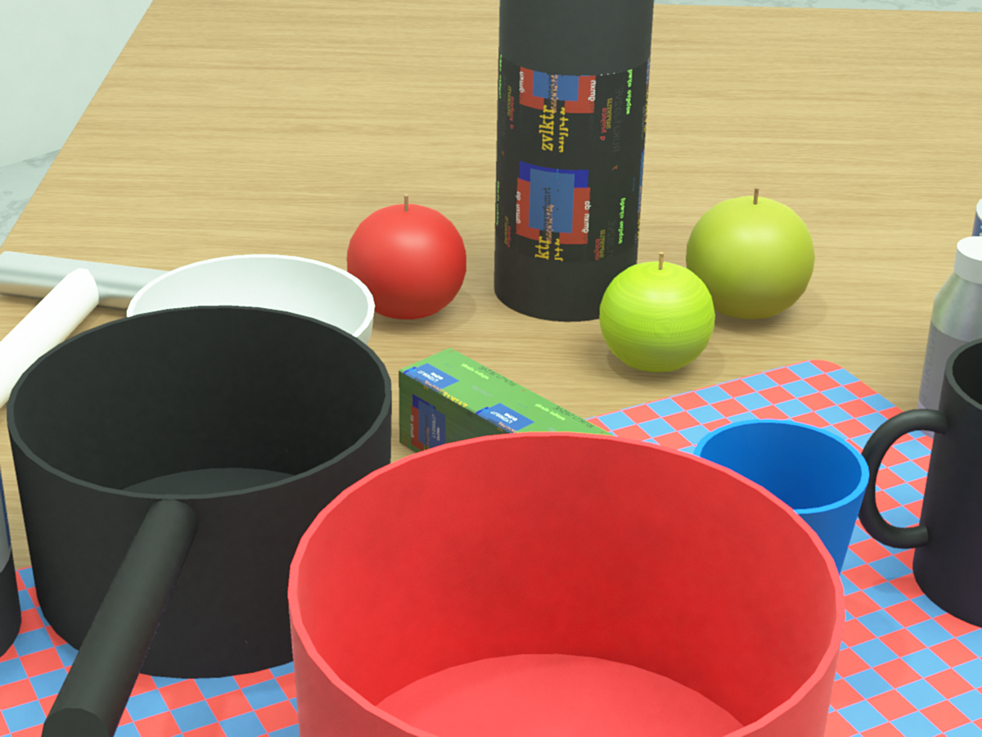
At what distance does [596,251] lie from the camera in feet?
3.377

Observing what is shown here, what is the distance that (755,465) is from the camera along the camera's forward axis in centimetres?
78.2

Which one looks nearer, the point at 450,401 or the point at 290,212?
the point at 450,401

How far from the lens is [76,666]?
1.902ft

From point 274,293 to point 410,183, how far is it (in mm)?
251

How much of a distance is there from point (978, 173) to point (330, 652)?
74.7 cm

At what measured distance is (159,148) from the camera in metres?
1.271

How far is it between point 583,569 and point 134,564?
19.8 centimetres

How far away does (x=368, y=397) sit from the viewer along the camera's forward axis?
2.711 feet

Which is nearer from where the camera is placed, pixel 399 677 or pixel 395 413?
pixel 399 677

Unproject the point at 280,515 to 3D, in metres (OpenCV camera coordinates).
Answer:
(-0.087, 0.061, 0.725)

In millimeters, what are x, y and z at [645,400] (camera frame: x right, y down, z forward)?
(86, 18, 970)

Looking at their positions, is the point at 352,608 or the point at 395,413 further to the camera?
the point at 395,413

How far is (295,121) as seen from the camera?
4.336 ft

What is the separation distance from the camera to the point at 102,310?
1051 mm

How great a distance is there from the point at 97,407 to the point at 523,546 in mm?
237

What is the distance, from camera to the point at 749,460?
0.780 m
